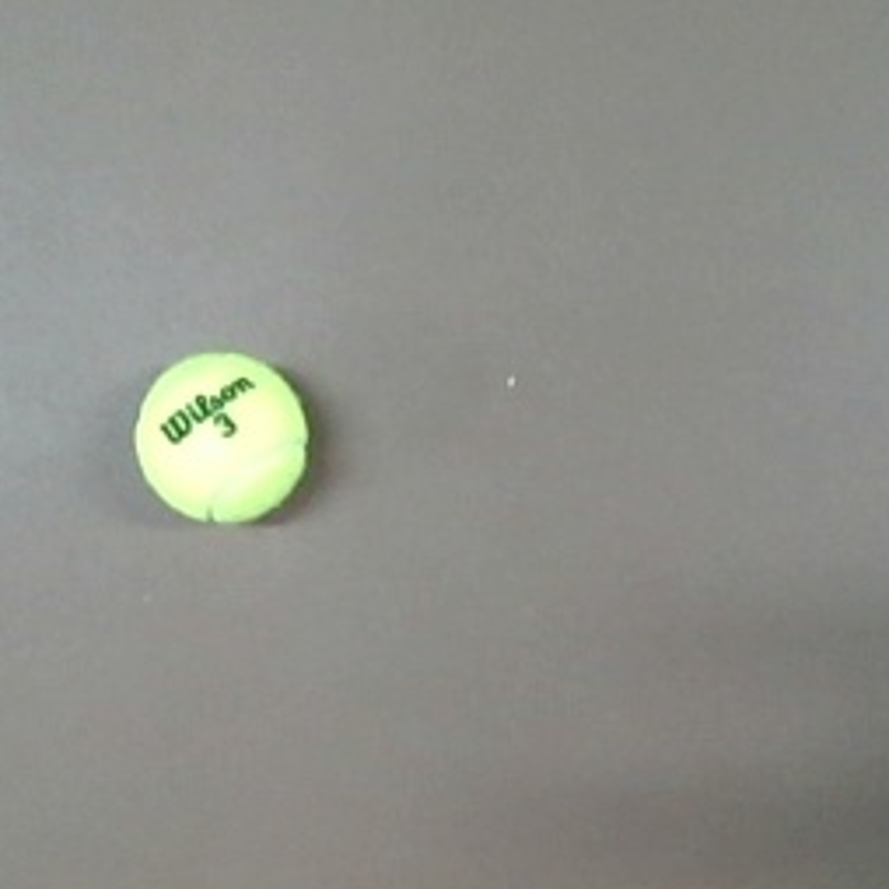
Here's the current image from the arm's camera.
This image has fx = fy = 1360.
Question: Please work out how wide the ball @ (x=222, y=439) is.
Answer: ~7 centimeters

